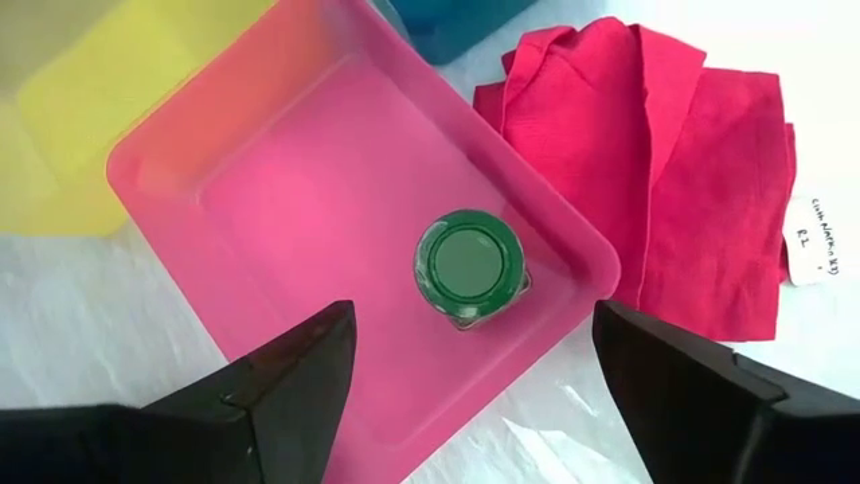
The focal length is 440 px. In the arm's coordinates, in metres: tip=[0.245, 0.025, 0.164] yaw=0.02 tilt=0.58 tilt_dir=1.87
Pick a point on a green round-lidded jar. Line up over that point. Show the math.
Green round-lidded jar: at (469, 266)
Spot straight below the gripper: (491, 322)
Offset right in the picture: about -0.008 m
Offset up in the picture: about 0.022 m
Picture right, in the arm's axes = (cos(yaw), sin(yaw)) = (cos(0.02), sin(0.02)) = (1.000, 0.020)
Picture up, in the arm's axes = (-sin(yaw), cos(yaw)) = (-0.020, 1.000)
Move = offset right * picture right + offset up * picture up = -0.008 * (1.000, 0.020) + 0.022 * (-0.020, 1.000) = (-0.008, 0.022) m
New position = tip + move = (0.245, 0.025) + (-0.008, 0.022) = (0.237, 0.047) m
Distance to move = sqrt((-0.008)^2 + 0.022^2) = 0.023 m
Lined up to begin with (within 0.02 m)? 0.023 >= 0.02, so no
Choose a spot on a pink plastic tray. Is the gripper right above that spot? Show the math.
Pink plastic tray: at (176, 175)
Spot straight below the gripper: (491, 322)
Offset right in the picture: about -0.222 m
Offset up in the picture: about 0.103 m
Picture right, in the arm's axes = (cos(yaw), sin(yaw)) = (cos(0.02), sin(0.02)) = (1.000, 0.020)
Picture up, in the arm's axes = (-sin(yaw), cos(yaw)) = (-0.020, 1.000)
Move = offset right * picture right + offset up * picture up = -0.222 * (1.000, 0.020) + 0.103 * (-0.020, 1.000) = (-0.224, 0.099) m
New position = tip + move = (0.245, 0.025) + (-0.224, 0.099) = (0.021, 0.124) m
Distance to move = sqrt((-0.224)^2 + 0.099^2) = 0.245 m
Lined up (within 0.02 m)? 0.245 >= 0.02, so no
